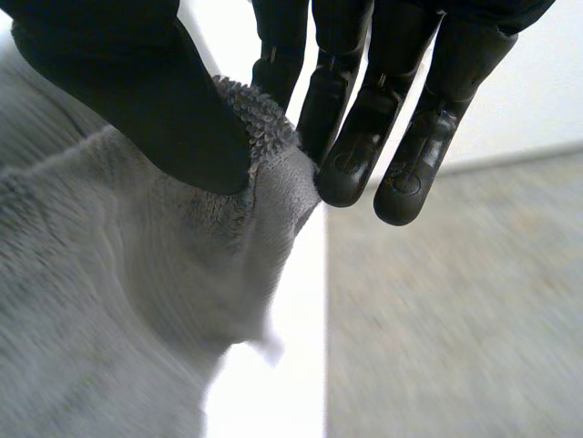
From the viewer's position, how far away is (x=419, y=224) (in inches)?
30.76

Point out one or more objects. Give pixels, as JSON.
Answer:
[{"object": "towel", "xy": [108, 318]}]

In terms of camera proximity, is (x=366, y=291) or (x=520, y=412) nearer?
(x=520, y=412)

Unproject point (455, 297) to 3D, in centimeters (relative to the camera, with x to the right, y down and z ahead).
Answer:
(30.6, 14.8, 65.5)

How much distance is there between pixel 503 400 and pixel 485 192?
423 mm

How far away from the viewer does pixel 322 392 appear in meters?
0.604

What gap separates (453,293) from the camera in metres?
0.660

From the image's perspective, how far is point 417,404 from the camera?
1.854 feet

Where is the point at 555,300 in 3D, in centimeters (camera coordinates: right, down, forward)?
(44.7, 14.2, 59.5)

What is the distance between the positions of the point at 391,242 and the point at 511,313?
257mm

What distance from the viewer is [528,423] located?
1.657ft

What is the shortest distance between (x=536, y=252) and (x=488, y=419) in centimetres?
31.4

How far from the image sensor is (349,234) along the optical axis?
0.829 metres

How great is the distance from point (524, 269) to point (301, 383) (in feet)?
1.483

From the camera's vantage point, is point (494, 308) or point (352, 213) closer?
point (494, 308)

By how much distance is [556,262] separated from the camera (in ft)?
2.078

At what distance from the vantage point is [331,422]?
588 millimetres
